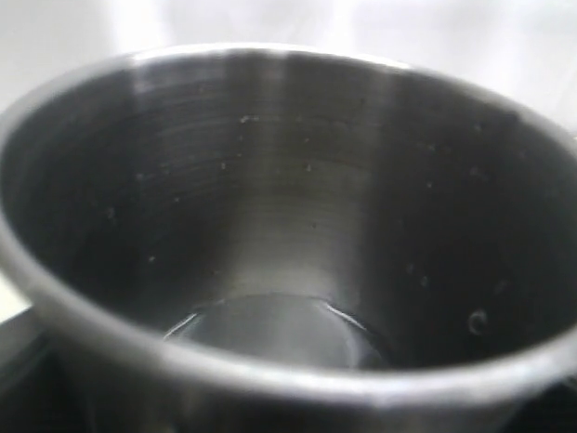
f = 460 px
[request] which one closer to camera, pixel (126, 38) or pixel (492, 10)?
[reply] Pixel (126, 38)
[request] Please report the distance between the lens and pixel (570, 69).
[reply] 424 mm
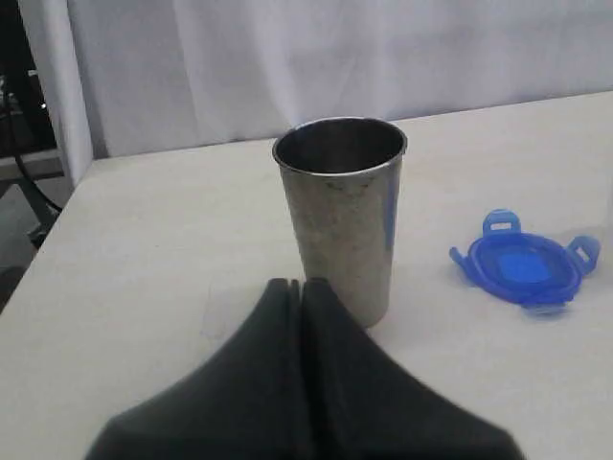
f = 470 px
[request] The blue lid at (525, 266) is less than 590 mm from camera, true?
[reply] Yes
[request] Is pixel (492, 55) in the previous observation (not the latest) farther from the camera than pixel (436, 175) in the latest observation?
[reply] No
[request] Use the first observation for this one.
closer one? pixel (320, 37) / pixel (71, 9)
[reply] Pixel (71, 9)
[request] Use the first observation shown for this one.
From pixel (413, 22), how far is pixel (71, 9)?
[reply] 245 mm
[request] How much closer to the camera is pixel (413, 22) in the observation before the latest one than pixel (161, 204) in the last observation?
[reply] 198 mm
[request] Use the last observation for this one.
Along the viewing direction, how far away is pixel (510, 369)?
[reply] 314 mm
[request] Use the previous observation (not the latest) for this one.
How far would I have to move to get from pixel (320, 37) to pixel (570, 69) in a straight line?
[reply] 253 mm
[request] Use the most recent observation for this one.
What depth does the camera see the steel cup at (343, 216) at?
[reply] 294 mm
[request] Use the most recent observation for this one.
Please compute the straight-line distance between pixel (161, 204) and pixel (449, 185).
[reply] 329 mm
